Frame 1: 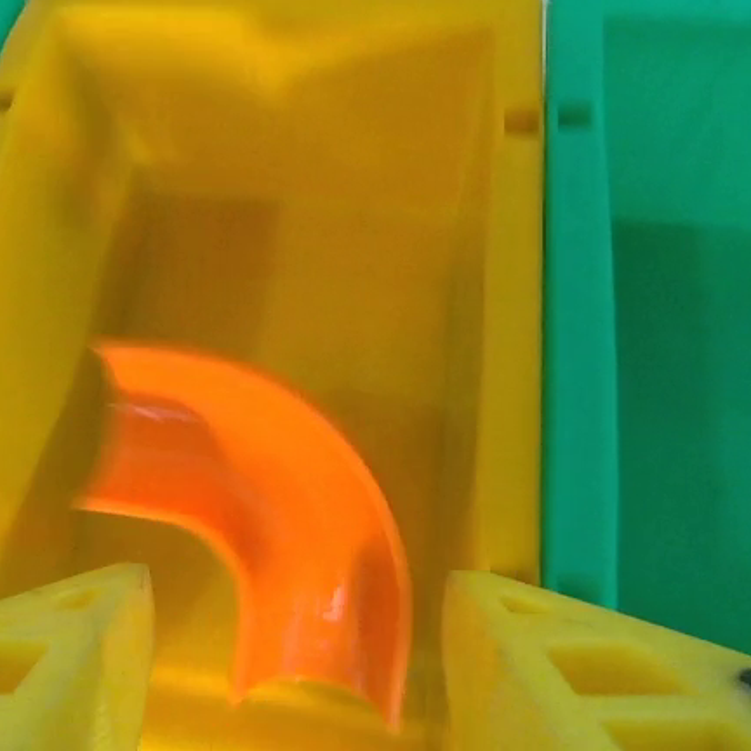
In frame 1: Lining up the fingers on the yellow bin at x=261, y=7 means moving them 1 cm left and 8 cm up.
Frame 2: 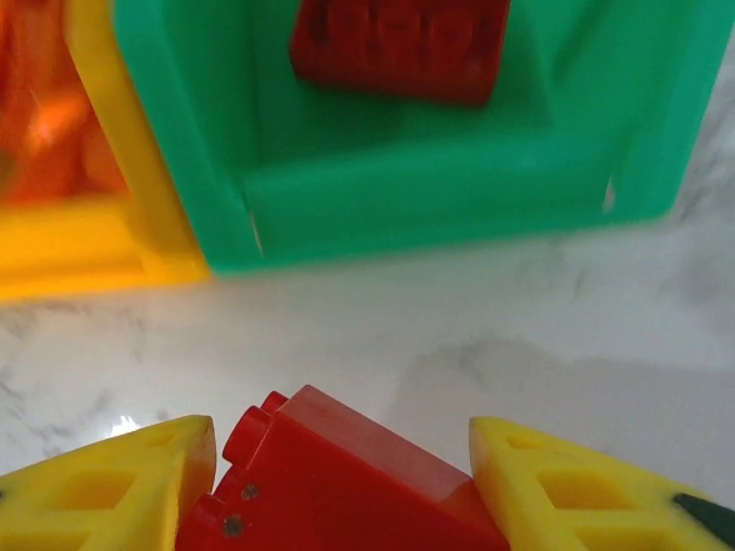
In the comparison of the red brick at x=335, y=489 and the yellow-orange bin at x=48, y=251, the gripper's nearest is the red brick.
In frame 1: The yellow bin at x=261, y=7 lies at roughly 15 cm from the camera.
